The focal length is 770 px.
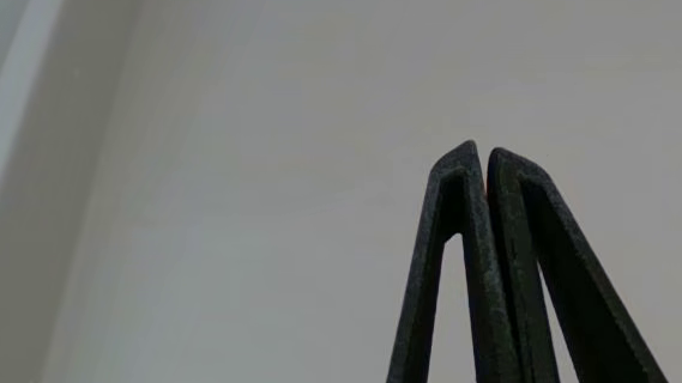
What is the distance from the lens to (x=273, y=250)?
323mm

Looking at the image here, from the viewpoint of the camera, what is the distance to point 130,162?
0.353 m

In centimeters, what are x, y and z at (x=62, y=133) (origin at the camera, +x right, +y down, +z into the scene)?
(-10.8, -2.3, 31.8)

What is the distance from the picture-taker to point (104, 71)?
0.359m

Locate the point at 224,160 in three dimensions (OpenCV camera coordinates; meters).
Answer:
(-0.050, -0.013, 0.350)

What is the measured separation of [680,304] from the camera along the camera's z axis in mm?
293

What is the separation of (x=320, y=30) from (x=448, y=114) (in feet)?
0.269

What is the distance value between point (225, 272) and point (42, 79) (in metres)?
0.099

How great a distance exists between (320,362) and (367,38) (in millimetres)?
168

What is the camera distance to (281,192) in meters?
0.339

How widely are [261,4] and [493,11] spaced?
118mm

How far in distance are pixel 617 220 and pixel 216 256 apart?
0.553 ft

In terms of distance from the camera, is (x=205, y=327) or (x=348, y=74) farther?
(x=348, y=74)

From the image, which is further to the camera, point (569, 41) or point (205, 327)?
point (569, 41)

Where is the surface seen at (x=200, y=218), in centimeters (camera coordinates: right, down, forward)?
(-5.8, 1.2, 33.5)

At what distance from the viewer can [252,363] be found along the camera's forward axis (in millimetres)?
297

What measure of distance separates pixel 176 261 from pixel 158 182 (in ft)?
0.135

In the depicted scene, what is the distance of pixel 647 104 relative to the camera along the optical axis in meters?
0.348

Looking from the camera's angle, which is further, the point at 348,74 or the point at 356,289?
the point at 348,74

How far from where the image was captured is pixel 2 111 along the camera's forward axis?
0.286 meters

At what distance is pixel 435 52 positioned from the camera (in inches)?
14.83
